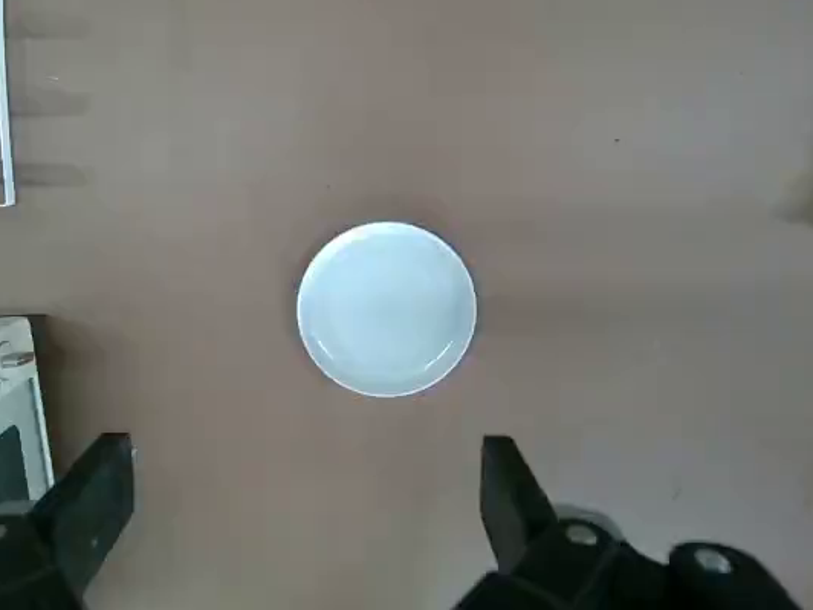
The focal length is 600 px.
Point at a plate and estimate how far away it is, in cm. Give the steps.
Location: (385, 308)
Opposite edges: (297, 309), (476, 309)
Size in pixels = 476 − 297 = 179 px
Actual size ≈ 18.5 cm
Depth = focal length × actual size / size in pixels = 600 × 18.5 / 179 = 62.0 cm
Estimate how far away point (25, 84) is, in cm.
60.6
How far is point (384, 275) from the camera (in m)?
0.618
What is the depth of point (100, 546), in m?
0.120
